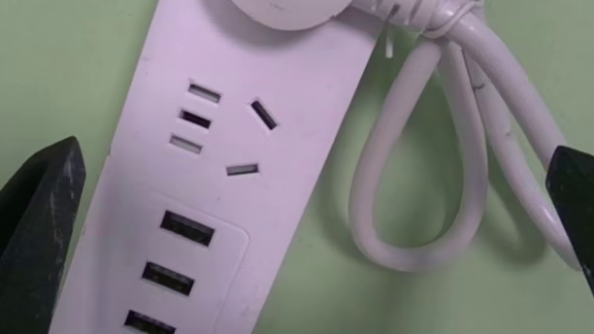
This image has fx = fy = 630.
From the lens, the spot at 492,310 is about 184 millimeters away.
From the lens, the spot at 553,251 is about 180 millimeters away.
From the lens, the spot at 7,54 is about 175 millimeters away.
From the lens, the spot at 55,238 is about 105 millimeters away.
